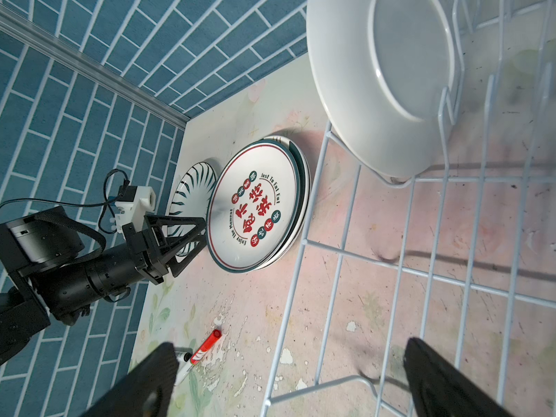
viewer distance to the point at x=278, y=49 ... 472 millimetres
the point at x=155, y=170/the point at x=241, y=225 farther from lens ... the point at x=155, y=170
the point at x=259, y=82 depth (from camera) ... 508 millimetres
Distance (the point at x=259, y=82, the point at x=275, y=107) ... 100 millimetres
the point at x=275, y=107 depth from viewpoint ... 448 millimetres
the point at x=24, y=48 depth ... 542 millimetres
